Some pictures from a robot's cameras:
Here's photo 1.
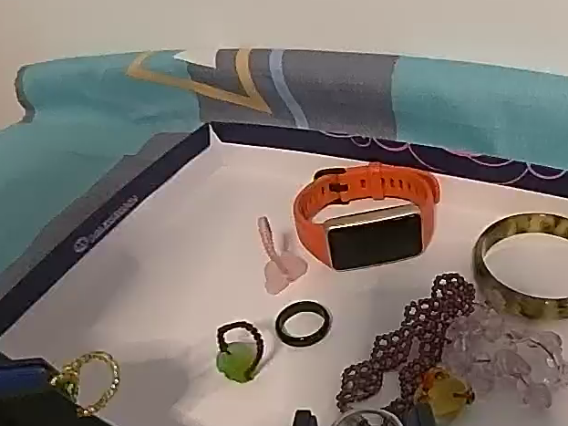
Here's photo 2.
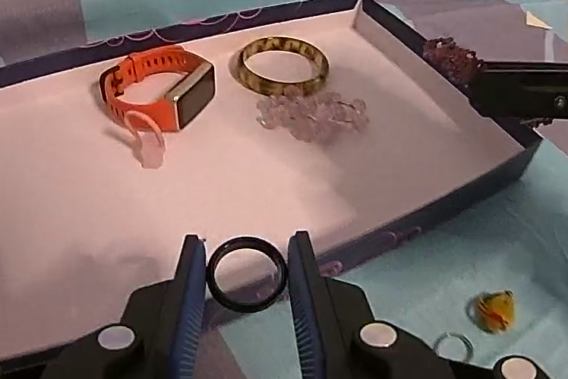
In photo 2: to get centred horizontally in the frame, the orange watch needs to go right.
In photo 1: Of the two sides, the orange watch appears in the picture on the right.
